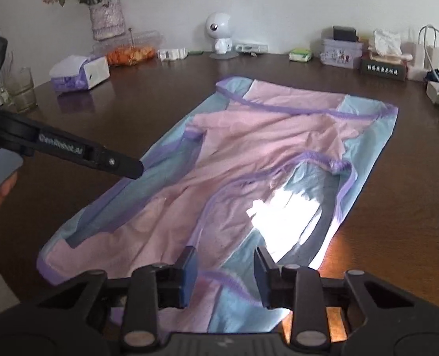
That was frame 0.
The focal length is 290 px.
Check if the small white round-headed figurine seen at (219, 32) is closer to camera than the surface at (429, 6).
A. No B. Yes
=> A.
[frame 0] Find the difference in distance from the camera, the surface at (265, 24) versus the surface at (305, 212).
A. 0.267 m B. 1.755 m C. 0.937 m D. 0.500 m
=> D.
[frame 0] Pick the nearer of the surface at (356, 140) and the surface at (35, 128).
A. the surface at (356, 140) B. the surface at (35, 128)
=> B.
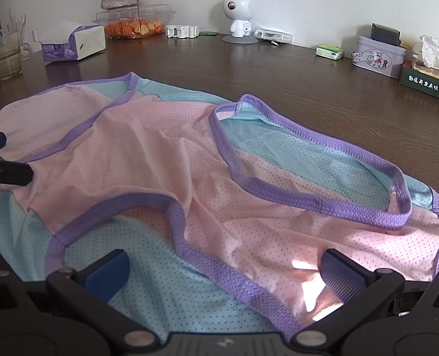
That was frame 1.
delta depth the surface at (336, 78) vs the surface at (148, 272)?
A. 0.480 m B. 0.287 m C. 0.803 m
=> B.
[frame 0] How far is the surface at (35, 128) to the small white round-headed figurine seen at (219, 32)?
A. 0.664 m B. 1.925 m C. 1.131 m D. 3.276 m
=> A.
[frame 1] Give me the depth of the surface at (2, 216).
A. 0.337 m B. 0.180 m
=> B.
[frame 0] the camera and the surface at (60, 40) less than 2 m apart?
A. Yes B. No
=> A.
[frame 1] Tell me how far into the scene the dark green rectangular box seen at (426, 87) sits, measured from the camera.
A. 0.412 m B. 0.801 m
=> A.
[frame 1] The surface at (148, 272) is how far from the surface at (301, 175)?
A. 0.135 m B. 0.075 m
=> A.
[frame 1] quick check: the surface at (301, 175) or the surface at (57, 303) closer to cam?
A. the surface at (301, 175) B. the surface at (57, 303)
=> B.
